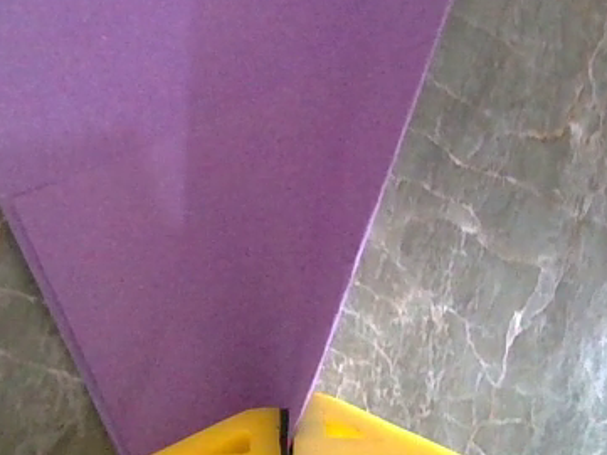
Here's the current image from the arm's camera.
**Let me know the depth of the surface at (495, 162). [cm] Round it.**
roughly 13cm

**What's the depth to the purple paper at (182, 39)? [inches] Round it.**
roughly 4in

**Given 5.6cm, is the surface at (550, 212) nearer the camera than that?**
no

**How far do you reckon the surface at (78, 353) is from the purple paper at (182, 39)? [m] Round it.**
roughly 0.05m

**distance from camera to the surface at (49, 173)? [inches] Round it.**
roughly 4in

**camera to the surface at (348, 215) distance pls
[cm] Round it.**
roughly 11cm

